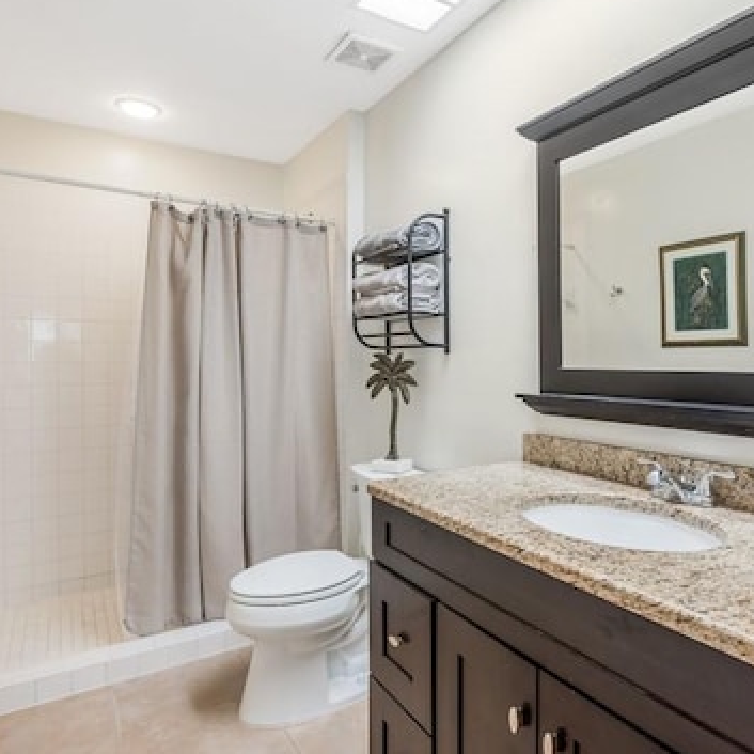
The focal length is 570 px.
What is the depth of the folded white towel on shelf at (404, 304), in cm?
202.5
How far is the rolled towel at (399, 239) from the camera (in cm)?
203.5
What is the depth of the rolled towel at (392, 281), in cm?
202.9
